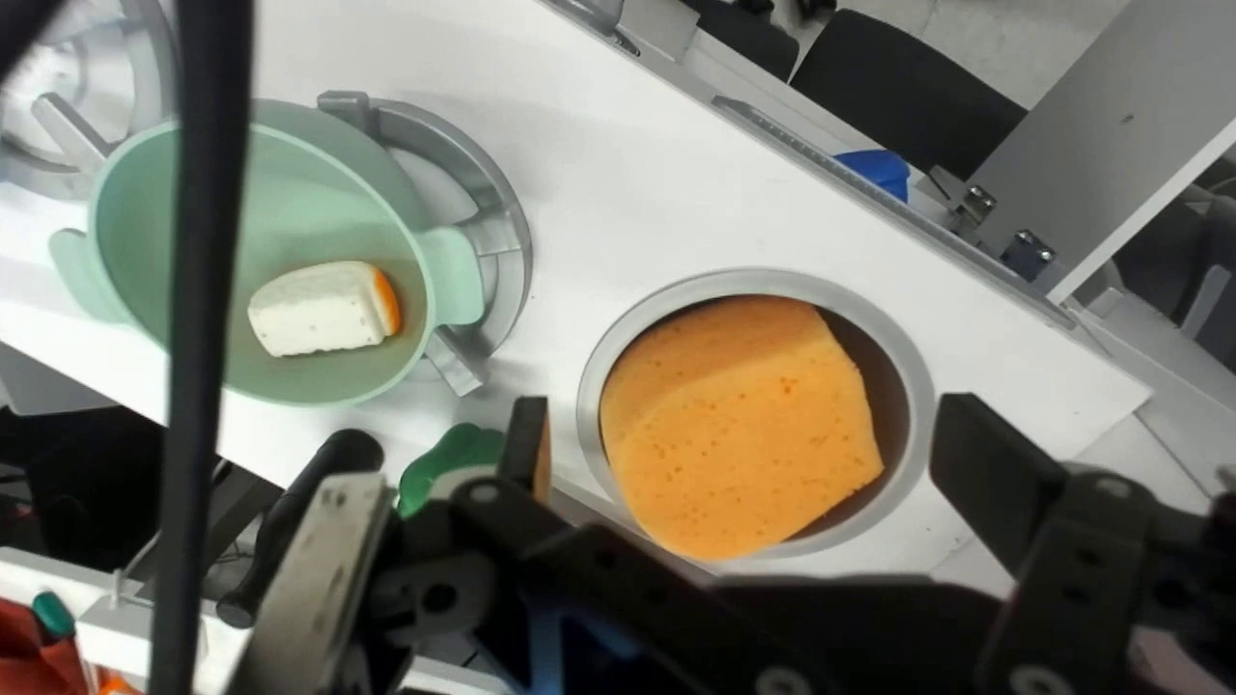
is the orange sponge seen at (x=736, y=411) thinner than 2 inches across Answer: nope
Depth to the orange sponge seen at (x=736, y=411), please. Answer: about 12.0 inches
